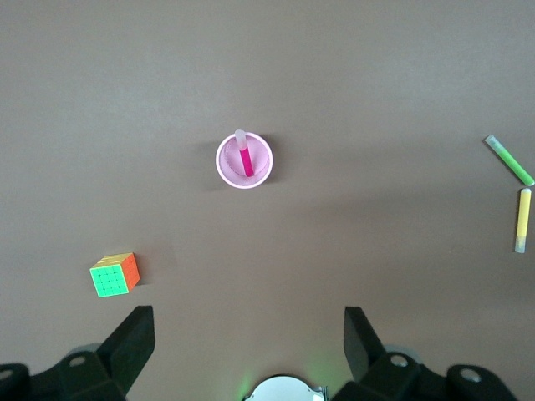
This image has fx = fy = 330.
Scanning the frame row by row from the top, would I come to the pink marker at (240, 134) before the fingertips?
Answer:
Yes.
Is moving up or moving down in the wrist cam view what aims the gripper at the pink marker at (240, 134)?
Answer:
Up.
